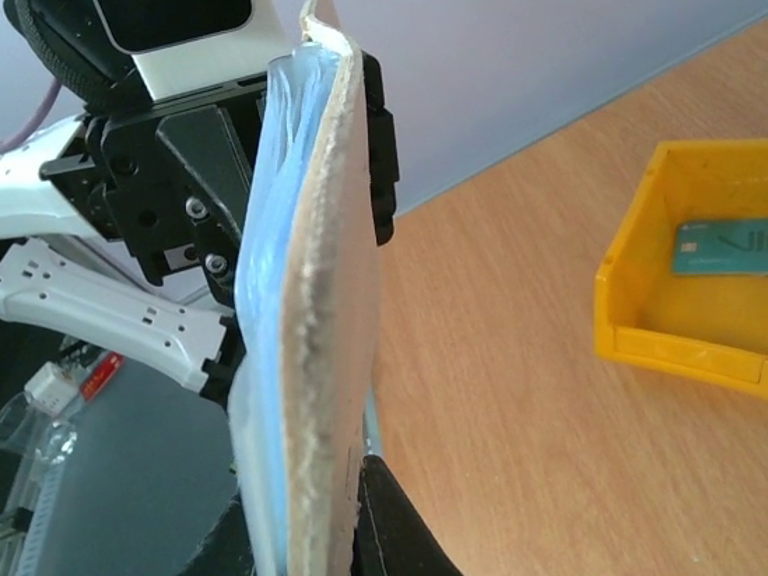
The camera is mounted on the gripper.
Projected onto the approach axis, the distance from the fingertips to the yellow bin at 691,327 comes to 29.8 cm.
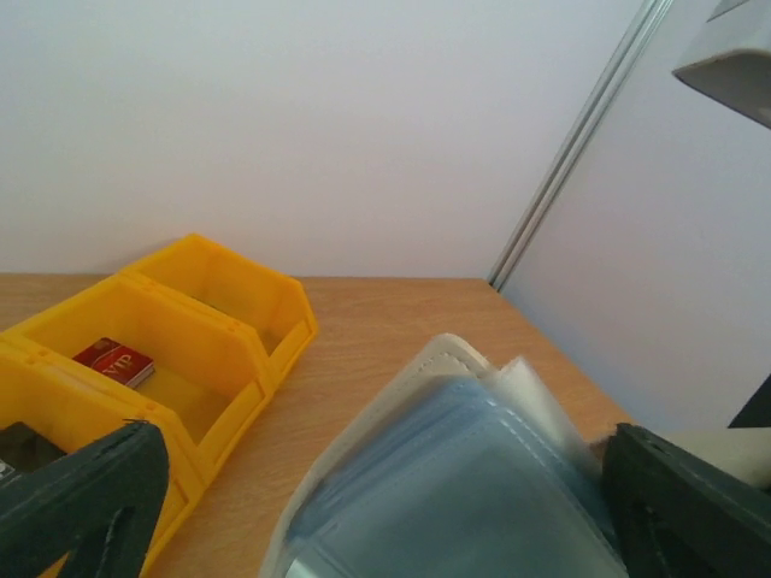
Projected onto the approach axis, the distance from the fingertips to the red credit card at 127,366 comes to 27.4 cm.
